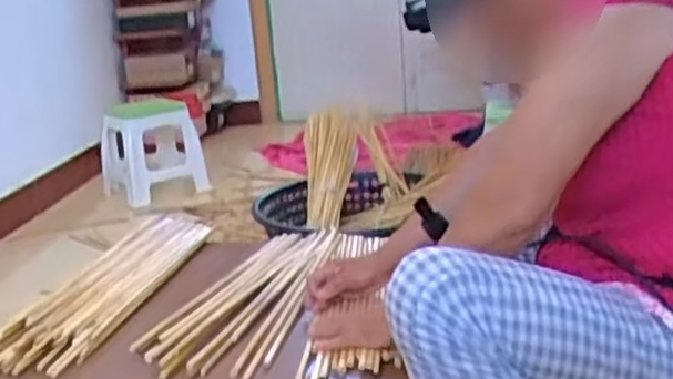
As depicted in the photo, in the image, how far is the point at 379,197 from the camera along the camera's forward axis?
7.009ft

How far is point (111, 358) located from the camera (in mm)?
1143

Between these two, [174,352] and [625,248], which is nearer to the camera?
[625,248]

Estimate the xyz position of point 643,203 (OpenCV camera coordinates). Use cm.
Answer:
(33.7, 1.5, 93.1)

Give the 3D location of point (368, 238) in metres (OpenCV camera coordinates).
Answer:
(0.058, 0.090, 1.515)

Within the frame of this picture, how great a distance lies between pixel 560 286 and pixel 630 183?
0.140m

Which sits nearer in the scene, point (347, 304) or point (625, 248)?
point (625, 248)

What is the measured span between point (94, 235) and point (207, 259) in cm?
106.0

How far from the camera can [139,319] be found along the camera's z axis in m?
1.239

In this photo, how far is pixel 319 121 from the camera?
2317 mm

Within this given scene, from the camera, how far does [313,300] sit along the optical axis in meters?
1.266

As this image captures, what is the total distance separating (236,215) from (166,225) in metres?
0.877

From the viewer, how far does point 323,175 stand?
2047 mm

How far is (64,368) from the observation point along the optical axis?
44.38 inches

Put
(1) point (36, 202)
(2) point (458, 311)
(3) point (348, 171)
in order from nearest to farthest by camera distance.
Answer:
1. (2) point (458, 311)
2. (3) point (348, 171)
3. (1) point (36, 202)

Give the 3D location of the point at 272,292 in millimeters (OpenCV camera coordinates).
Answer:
(-102, 163, 1322)

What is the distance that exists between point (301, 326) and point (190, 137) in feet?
5.949

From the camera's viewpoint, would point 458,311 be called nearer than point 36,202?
Yes

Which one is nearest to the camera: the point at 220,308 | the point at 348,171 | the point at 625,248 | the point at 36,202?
the point at 625,248

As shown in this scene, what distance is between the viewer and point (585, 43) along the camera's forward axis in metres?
0.887

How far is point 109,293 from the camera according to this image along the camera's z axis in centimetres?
132.2

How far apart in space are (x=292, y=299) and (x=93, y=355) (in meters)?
0.304

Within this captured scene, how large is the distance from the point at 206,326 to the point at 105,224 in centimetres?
146.4
